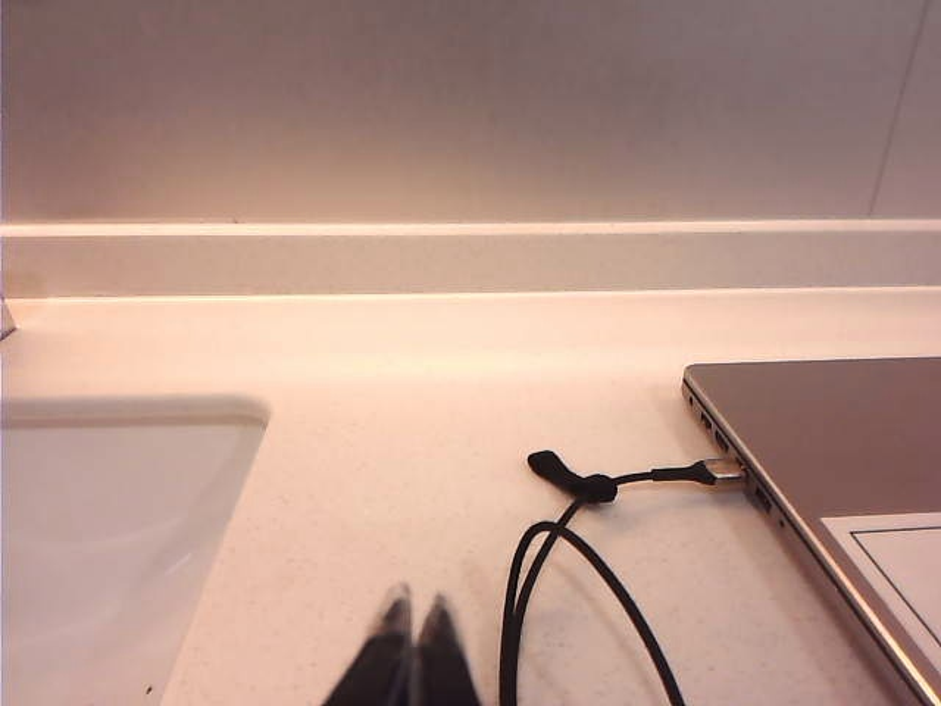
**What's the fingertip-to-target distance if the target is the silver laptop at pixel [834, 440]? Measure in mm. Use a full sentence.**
Measured from the fingertips, the silver laptop at pixel [834, 440] is 272 millimetres away.

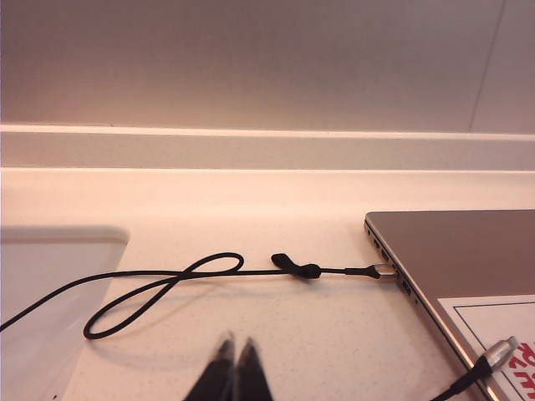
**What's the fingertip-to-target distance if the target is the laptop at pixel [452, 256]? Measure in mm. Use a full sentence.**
Measured from the fingertips, the laptop at pixel [452, 256] is 267 millimetres away.

